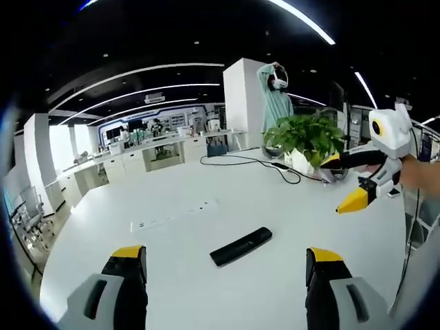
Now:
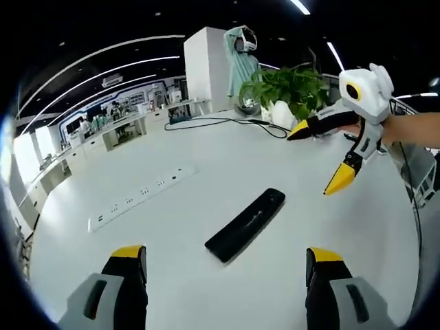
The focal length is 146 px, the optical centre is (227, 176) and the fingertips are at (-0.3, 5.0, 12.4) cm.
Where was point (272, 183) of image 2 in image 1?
[269, 223]
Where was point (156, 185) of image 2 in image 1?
[185, 211]
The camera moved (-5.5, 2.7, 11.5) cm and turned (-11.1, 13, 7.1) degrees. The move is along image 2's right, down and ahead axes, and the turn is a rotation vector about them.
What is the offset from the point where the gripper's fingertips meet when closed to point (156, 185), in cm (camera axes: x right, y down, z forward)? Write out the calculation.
In image 1: (185, 211)
Lens distortion: small
Without the rotation = (185, 211) rotated by (11.1, -13, -7.1) degrees = (151, 191)
Shift in y = 191 − 185 = 6 px, too small to triangulate
Depth by eye ≈ 30.6 cm
Right of the camera ≈ -16.4 cm
Down from the camera ≈ 2.0 cm
From the fingertips = (right, down, depth) − fingertips = (-16.4, 2.0, 30.6) − (-0.3, 5.0, 12.4) = (-16.1, -3.0, 18.2) cm
Between the fingers? no
